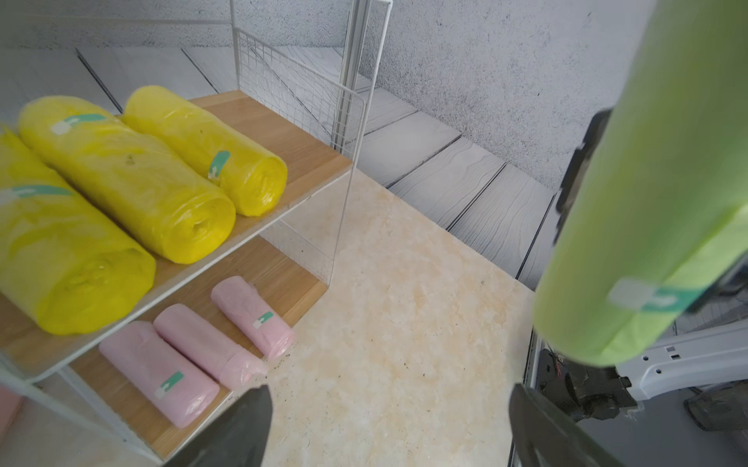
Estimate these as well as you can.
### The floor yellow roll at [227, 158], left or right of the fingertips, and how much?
Left: 11.8 cm

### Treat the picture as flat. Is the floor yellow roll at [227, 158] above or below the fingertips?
Above

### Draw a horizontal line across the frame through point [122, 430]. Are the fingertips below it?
No

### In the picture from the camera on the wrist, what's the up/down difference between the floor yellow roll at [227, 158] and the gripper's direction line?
Up: 5.5 cm

